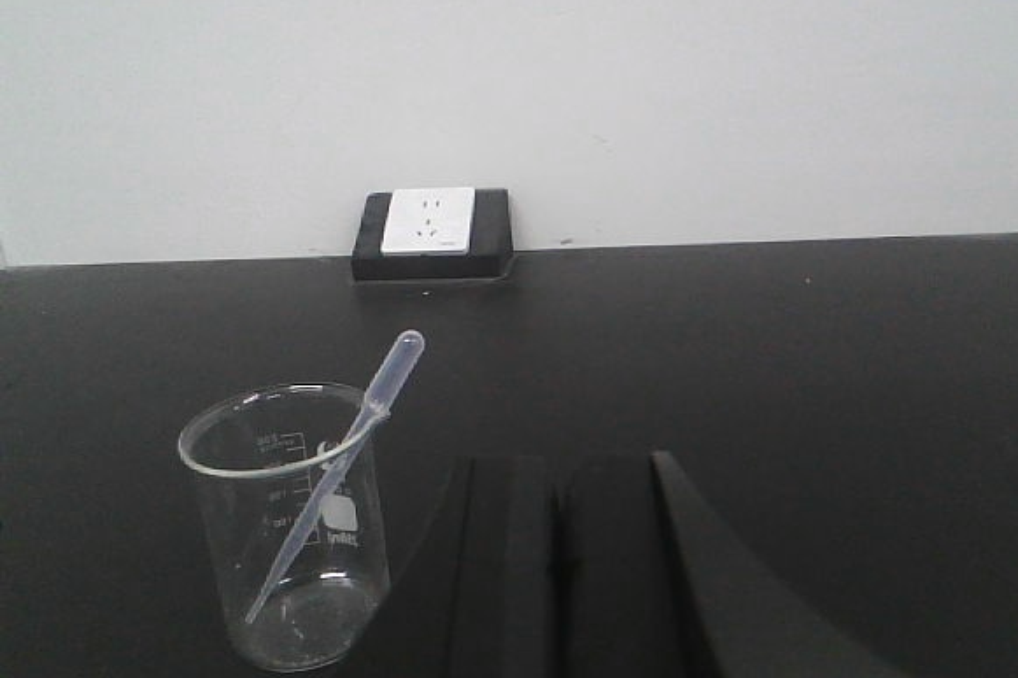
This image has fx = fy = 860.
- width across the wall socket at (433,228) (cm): 8.5
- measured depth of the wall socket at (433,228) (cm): 84.2
